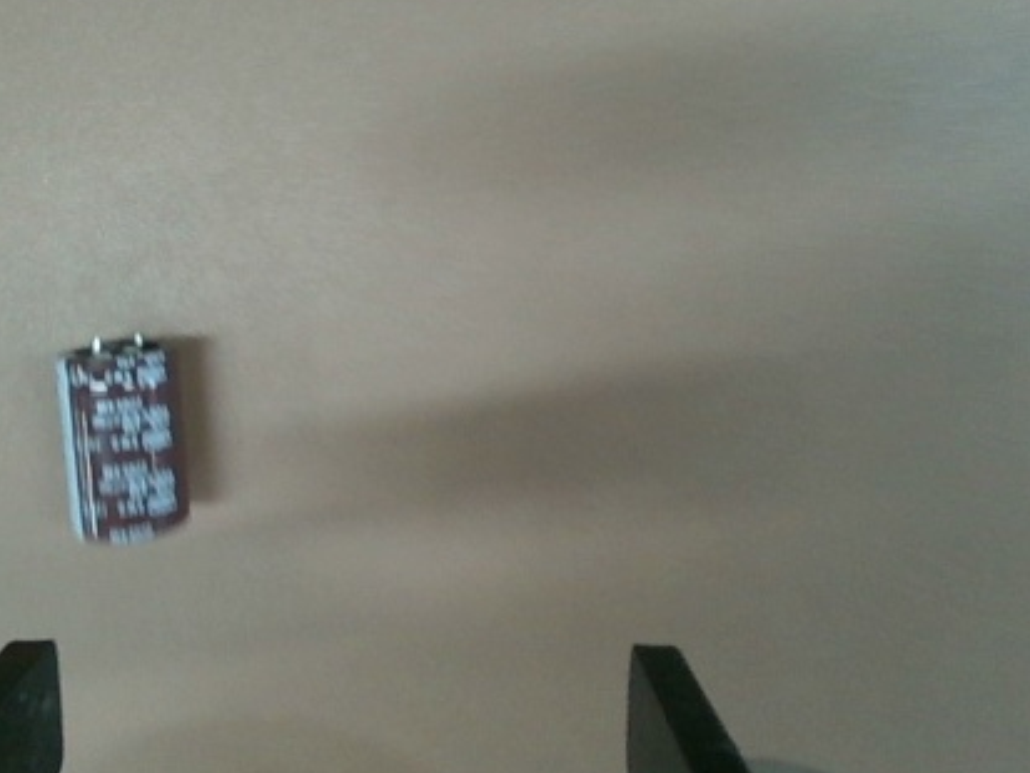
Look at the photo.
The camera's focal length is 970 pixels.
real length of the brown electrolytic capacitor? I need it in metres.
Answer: 0.050 metres.
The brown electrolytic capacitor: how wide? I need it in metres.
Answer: 0.028 metres.
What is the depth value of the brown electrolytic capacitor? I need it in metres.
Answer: 0.234 metres.
